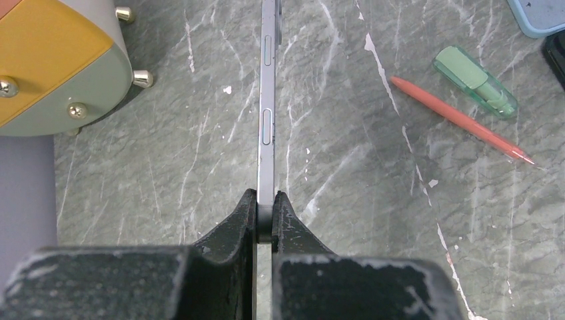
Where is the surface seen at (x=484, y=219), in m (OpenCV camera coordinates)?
(0.181, 0.052, 0.254)

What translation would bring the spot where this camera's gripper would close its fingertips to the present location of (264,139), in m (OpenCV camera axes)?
(-0.001, -0.027, -0.023)

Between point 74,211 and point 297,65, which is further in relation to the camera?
point 74,211

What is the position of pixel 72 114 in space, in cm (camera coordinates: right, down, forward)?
(-26.8, -6.1, 36.5)

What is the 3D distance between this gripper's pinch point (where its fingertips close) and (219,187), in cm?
21.2

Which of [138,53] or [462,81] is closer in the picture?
[462,81]

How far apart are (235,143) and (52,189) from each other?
33.2 cm

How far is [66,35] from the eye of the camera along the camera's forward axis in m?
0.28

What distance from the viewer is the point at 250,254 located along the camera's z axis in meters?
0.07

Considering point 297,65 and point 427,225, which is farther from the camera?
point 297,65

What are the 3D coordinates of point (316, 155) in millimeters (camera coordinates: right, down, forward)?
(38, -7, 315)

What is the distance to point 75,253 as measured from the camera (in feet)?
0.11

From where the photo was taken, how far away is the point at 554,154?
245 millimetres

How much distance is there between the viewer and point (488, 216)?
25.4cm

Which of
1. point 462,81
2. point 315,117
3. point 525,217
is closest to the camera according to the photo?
point 525,217

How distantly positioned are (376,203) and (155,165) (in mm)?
286

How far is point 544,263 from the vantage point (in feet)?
0.77

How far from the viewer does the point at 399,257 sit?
272 mm

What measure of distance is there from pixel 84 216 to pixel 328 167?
362mm

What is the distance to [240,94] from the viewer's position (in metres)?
0.36

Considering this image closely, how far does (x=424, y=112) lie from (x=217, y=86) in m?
0.25

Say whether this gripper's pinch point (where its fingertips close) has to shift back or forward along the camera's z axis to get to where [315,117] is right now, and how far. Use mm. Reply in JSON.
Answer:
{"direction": "forward", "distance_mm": 174}

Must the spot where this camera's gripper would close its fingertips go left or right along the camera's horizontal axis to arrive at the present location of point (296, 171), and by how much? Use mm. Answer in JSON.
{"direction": "right", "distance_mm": 23}

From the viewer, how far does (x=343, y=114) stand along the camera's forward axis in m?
0.31

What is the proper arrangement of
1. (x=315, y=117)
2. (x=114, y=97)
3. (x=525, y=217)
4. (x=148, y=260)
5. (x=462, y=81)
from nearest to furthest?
(x=148, y=260) → (x=525, y=217) → (x=462, y=81) → (x=315, y=117) → (x=114, y=97)

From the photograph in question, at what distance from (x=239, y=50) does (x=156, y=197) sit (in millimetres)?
221

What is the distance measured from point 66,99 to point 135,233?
0.19 m
